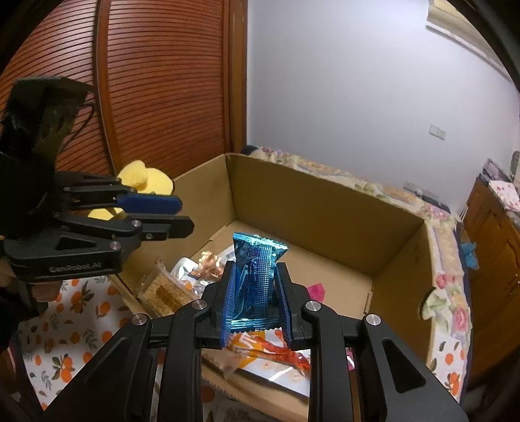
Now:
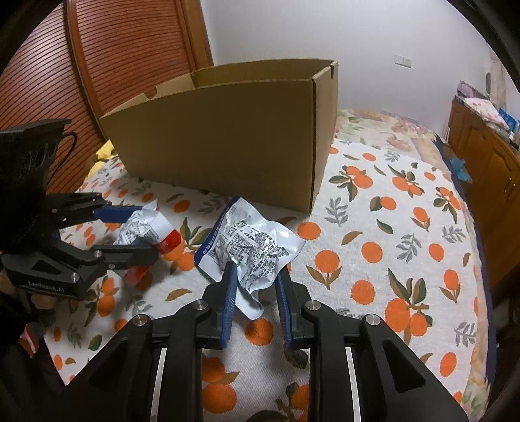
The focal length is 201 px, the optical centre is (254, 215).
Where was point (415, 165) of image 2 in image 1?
[443, 346]
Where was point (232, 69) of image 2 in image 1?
[286, 177]
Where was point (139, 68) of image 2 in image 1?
[166, 92]
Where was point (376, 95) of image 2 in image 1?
[403, 163]
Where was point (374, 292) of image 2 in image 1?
out of view
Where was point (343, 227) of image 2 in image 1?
out of view
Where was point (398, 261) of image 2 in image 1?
out of view
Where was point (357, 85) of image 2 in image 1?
[386, 151]
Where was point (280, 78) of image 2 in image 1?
[349, 217]
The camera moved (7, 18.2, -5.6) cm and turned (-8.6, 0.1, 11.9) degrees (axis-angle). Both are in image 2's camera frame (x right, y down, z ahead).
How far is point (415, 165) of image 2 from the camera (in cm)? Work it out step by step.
Match in image 1: (443, 346)
Lens distortion: too large to triangulate
Depth by eye ≈ 21.7 cm
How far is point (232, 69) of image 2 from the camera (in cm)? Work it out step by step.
Match in image 1: (286, 177)
Lens distortion: too large to triangulate
Depth by eye ≈ 30.9 cm
